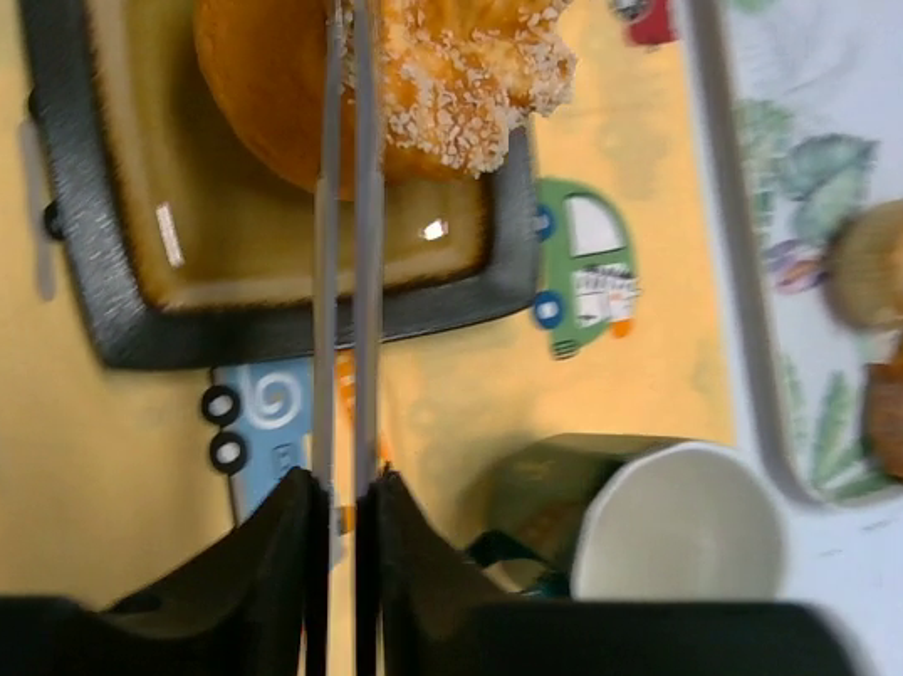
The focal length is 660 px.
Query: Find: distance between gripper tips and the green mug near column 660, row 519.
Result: 18.0 cm
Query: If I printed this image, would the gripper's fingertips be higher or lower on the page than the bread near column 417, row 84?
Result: lower
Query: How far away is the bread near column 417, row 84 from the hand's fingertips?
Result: 12.2 cm
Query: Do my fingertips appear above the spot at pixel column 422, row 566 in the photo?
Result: yep
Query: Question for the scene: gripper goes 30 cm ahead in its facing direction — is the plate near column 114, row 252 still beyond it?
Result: nope
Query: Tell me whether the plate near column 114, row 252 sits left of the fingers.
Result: yep
